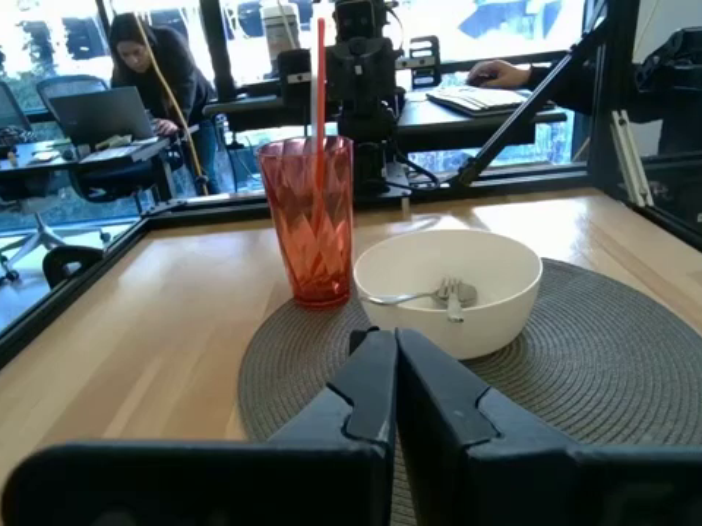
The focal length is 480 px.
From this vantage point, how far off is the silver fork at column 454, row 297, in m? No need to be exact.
Somewhere near 0.45 m.
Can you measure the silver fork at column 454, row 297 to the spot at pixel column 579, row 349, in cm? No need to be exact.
That's roughly 12 cm.
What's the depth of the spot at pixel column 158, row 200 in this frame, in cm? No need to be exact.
215 cm from the camera.
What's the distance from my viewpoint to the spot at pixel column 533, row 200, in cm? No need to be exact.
72 cm.
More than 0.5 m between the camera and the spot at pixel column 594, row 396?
No
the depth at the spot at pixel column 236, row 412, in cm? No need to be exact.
I'd say 35 cm.
